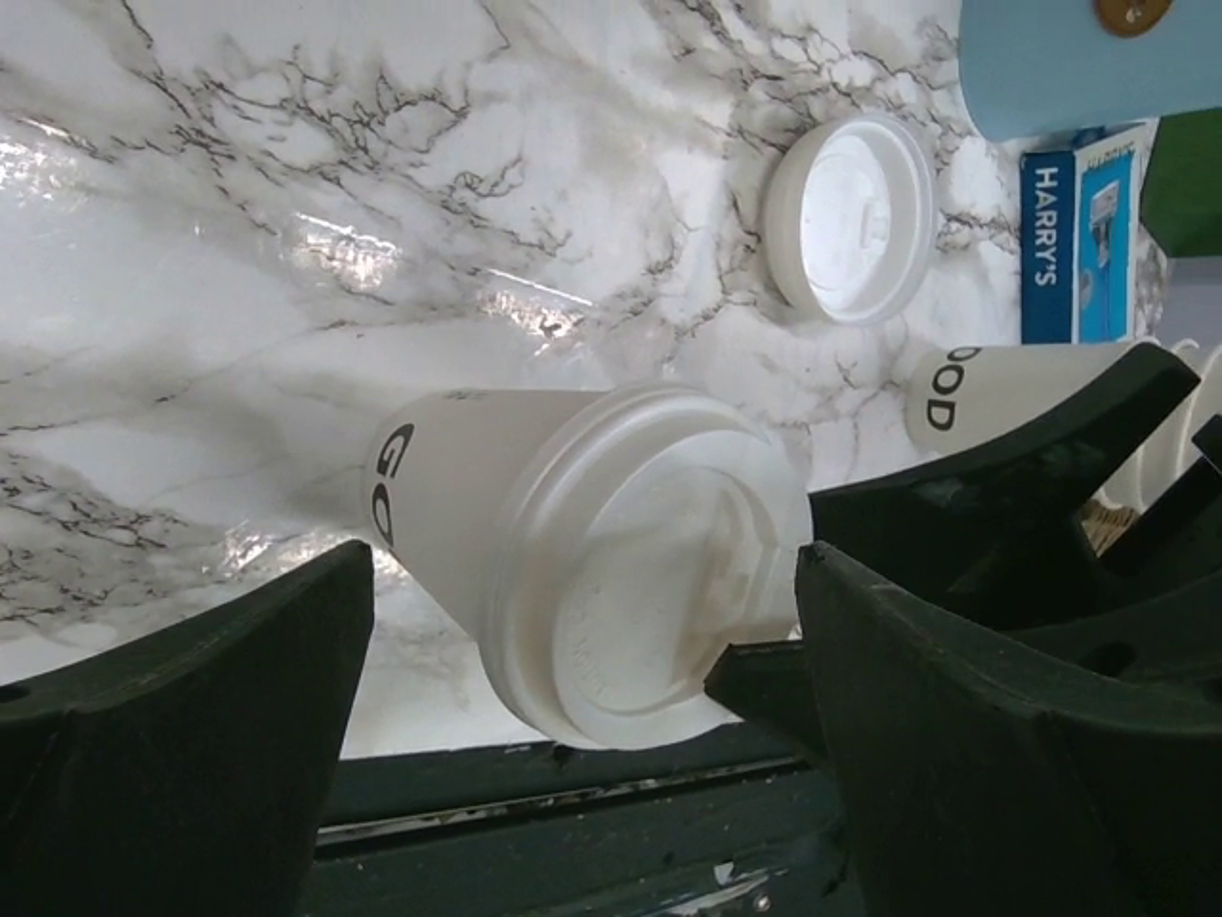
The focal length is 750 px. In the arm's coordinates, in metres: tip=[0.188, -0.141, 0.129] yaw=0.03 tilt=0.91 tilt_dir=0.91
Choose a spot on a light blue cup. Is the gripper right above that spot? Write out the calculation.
Light blue cup: at (1041, 67)
Going straight down, the gripper lands at: (583, 561)
Offset right in the picture ~ 0.359 m
Offset up in the picture ~ 0.171 m
Picture right, in the arm's axes = (cos(yaw), sin(yaw)) = (cos(0.03), sin(0.03)) = (1.000, 0.030)
Picture up, in the arm's axes = (-sin(yaw), cos(yaw)) = (-0.030, 1.000)
Move = offset right * picture right + offset up * picture up = 0.359 * (1.000, 0.030) + 0.171 * (-0.030, 1.000) = (0.354, 0.182) m
New position = tip + move = (0.188, -0.141) + (0.354, 0.182) = (0.542, 0.041) m
Distance to move = sqrt(0.354**2 + 0.182**2) = 0.398 m
Lined up (within 0.02 m)? 0.398 >= 0.02, so no
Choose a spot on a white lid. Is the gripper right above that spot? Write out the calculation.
White lid: at (850, 209)
Going straight down, the gripper lands at: (583, 561)
Offset right in the picture ~ 0.225 m
Offset up in the picture ~ 0.092 m
Picture right, in the arm's axes = (cos(yaw), sin(yaw)) = (cos(0.03), sin(0.03)) = (1.000, 0.030)
Picture up, in the arm's axes = (-sin(yaw), cos(yaw)) = (-0.030, 1.000)
Move = offset right * picture right + offset up * picture up = 0.225 * (1.000, 0.030) + 0.092 * (-0.030, 1.000) = (0.222, 0.099) m
New position = tip + move = (0.188, -0.141) + (0.222, 0.099) = (0.410, -0.042) m
Distance to move = sqrt(0.222**2 + 0.099**2) = 0.243 m
Lined up (within 0.02 m)? 0.243 >= 0.02, so no
